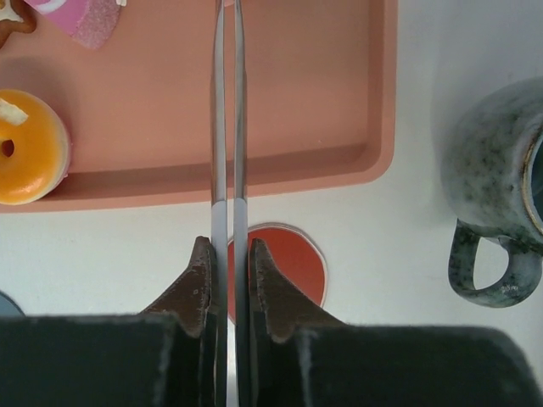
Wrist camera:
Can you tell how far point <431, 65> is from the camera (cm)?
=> ~24.5 cm
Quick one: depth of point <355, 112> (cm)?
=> ~23.5 cm
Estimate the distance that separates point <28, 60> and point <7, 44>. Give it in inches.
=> ~0.7 in
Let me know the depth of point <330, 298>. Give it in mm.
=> ~271 mm
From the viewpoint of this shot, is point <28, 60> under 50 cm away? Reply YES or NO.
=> YES
